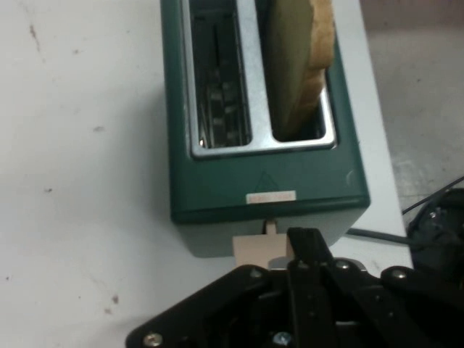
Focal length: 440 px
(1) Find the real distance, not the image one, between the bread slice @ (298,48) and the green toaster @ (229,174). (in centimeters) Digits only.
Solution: 9.3
